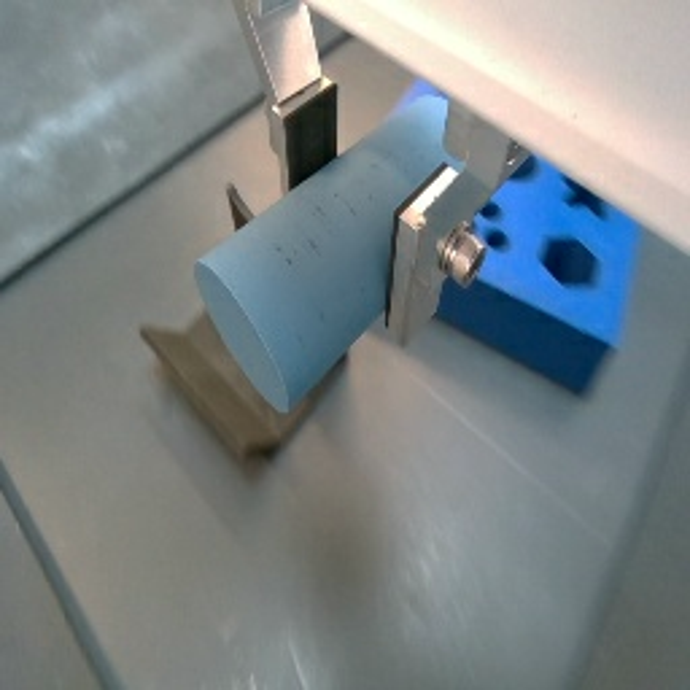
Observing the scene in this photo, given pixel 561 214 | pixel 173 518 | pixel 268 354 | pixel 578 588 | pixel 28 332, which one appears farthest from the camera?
pixel 28 332

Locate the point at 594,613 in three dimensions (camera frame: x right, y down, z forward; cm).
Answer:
(15.5, 12.2, 25.2)

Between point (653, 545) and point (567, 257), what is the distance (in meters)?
0.167

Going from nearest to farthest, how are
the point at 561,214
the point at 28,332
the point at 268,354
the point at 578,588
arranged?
the point at 268,354 < the point at 578,588 < the point at 561,214 < the point at 28,332

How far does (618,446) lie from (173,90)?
505 millimetres

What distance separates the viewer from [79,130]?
1.398 feet

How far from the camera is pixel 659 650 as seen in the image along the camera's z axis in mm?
215

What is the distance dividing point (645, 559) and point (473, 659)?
0.114m

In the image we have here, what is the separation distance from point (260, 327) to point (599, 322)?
27.3 centimetres

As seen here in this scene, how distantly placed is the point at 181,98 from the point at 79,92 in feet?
0.334

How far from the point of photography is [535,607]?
254mm

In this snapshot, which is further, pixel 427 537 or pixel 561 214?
pixel 561 214

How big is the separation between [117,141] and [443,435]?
0.399m

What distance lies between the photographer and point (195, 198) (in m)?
0.446

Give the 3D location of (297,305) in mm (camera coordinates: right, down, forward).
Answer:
(-10, -8, 111)

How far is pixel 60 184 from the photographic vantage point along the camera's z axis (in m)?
0.416

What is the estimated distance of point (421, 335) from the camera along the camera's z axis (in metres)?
0.352

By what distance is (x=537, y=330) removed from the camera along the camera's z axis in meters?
0.308

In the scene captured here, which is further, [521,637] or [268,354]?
[521,637]

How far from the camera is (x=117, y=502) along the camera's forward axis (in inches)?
11.57

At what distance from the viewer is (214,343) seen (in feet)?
1.136

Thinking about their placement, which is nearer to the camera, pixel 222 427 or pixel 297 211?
pixel 297 211

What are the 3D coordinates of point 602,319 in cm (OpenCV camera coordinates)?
(18.5, -1.3, 29.1)
